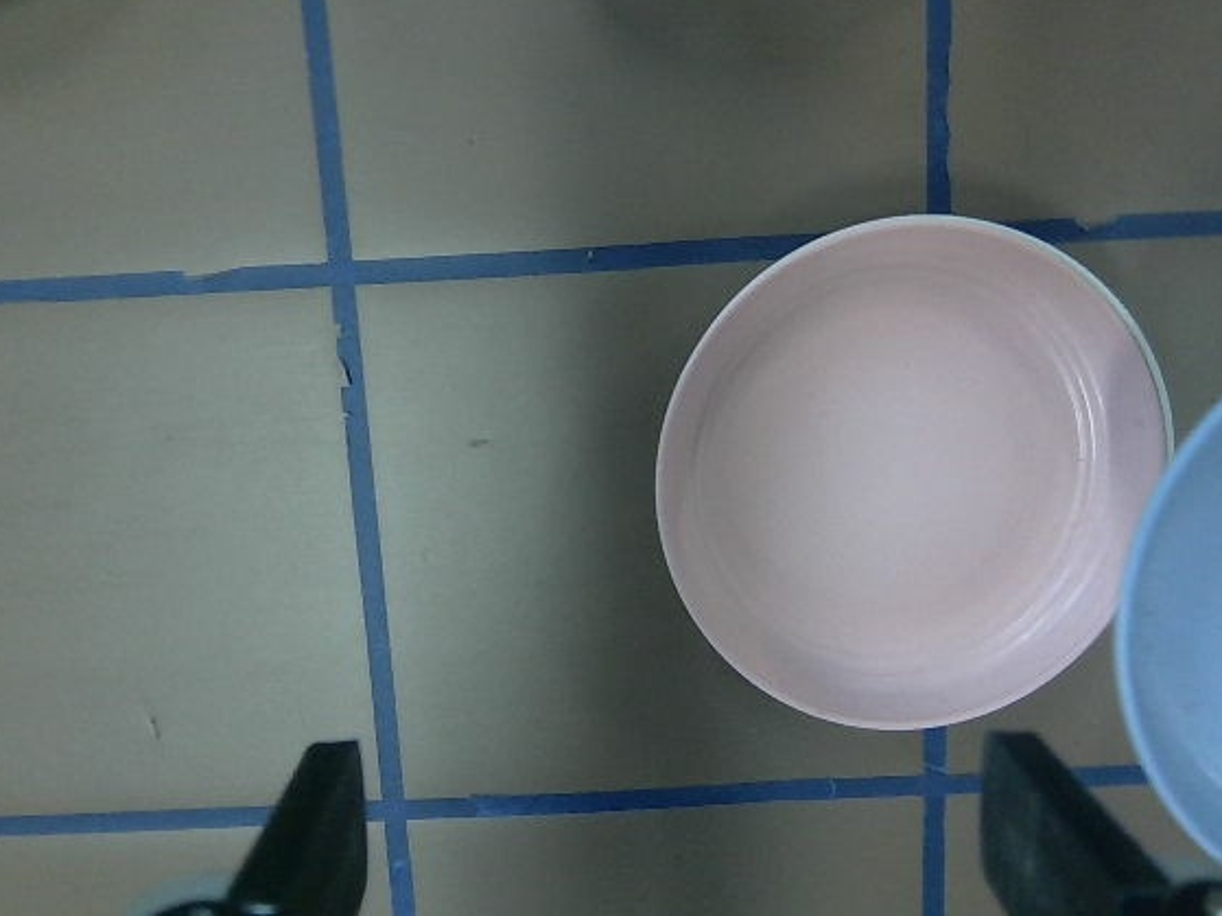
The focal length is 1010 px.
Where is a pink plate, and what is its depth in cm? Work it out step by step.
Position in the image: (914, 444)
Endpoints: (817, 715), (993, 223)
Size in the image = √((993 - 817)² + (715 - 223)²) = 523 px
True size ≈ 20.8 cm
Depth = focal length × true size / size in the image = 1010 × 20.8 / 523 = 40.2 cm
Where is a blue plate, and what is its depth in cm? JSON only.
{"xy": [1201, 600], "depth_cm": 37.6}
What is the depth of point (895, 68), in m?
0.405
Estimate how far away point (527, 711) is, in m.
0.450
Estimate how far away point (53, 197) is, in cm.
41.4
